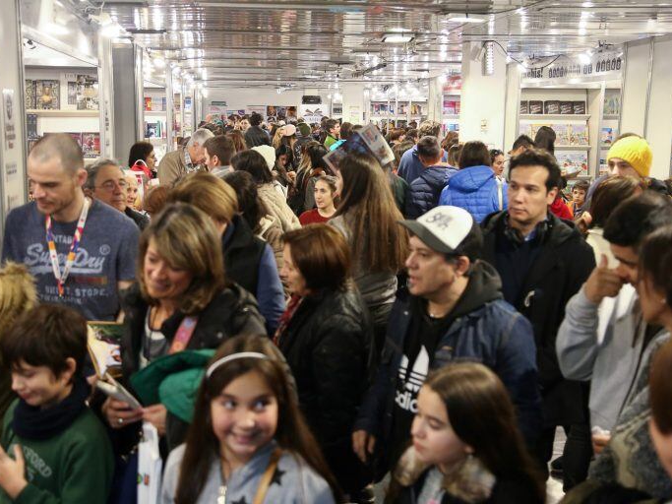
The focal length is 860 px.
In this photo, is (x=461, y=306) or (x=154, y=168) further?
(x=154, y=168)

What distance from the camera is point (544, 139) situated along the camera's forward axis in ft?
28.1

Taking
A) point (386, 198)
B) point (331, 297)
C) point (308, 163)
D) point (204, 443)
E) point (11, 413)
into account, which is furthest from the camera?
point (308, 163)

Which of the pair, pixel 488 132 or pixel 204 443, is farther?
pixel 488 132

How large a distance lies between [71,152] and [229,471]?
62.5 inches

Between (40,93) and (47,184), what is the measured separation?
676cm

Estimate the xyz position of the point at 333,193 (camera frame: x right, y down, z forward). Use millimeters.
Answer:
(-21, -406, 5973)

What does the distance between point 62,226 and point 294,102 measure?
4045cm

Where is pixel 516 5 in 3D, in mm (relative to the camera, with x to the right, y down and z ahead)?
(1980, -2712, 9498)

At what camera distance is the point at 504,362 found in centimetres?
269

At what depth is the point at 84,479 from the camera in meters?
2.44

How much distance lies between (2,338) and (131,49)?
1062cm

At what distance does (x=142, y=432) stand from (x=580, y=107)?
12491mm

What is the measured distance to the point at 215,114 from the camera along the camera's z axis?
38583 millimetres

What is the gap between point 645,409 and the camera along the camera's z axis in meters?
1.90

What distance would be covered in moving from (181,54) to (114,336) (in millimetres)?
15873

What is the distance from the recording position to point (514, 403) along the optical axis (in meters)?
2.68

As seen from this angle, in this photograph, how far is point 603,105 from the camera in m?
13.7

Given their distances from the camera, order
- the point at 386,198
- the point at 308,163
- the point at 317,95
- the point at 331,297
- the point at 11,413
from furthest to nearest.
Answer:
the point at 317,95, the point at 308,163, the point at 386,198, the point at 331,297, the point at 11,413

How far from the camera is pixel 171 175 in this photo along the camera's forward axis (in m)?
8.12

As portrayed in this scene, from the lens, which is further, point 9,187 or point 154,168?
point 154,168

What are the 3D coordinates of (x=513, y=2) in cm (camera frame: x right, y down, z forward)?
(192, -271, 937)

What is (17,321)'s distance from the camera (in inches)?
101
